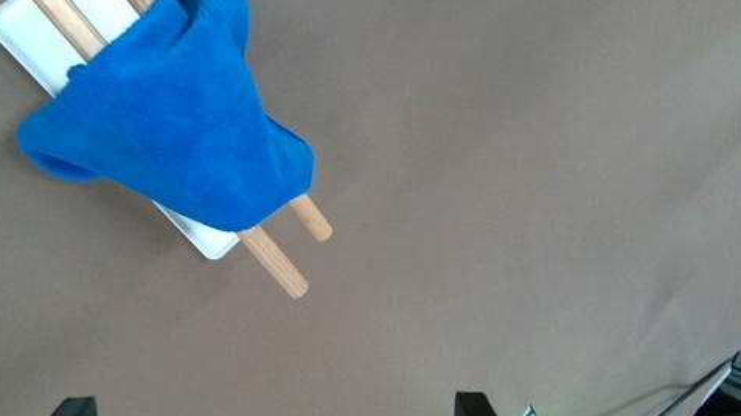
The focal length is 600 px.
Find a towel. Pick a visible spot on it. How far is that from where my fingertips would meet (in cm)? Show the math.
Where the fingertips would meet: at (279, 404), depth ~ 16.4 cm
Towel: at (170, 118), depth ~ 31.3 cm
Forward = object depth - fingertip depth = 31.3 - 16.4 = 14.9 cm
Right of the fingertips ~ -6.6 cm
Down from the fingertips ~ -9.3 cm
Straight-line distance = sqrt(forward**2 + right**2 + down**2) = sqrt(14.9**2 + (-6.6)**2 + (-9.3)**2) = 18.8 cm
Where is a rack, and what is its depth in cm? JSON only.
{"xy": [66, 25], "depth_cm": 29.4}
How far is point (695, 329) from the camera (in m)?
0.81
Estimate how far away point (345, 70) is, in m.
0.51
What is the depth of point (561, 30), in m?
0.61
